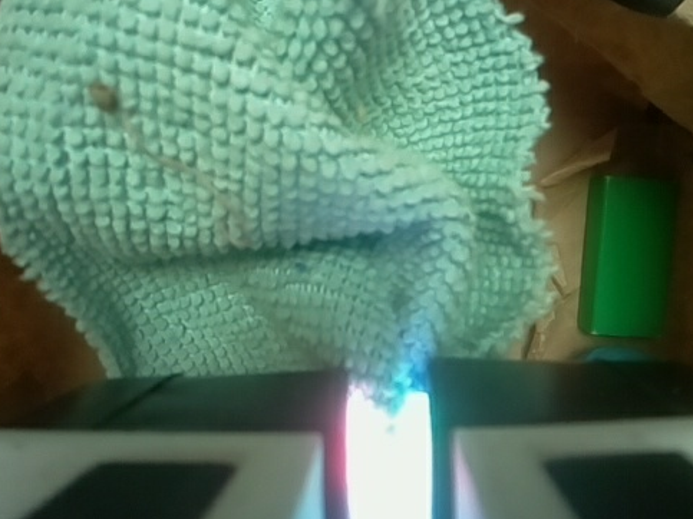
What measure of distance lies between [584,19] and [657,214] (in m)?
0.09

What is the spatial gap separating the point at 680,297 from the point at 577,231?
0.05 metres

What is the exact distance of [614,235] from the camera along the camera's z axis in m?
0.18

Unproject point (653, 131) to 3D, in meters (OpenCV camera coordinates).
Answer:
(0.125, -0.052, 0.180)

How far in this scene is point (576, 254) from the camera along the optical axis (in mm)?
188

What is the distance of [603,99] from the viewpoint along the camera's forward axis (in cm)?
18.5

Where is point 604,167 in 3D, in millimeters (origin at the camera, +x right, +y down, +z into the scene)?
(102, -36, 179)

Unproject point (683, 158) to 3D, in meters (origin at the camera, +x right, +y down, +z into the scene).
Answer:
(0.133, -0.040, 0.174)

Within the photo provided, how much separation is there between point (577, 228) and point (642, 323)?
4.5cm

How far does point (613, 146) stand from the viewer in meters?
0.17

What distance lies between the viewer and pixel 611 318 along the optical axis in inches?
7.05

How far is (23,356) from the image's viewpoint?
0.602ft

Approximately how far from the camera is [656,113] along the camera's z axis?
0.585 feet

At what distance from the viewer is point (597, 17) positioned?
12.7cm

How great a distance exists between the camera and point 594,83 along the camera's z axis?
18.4 cm
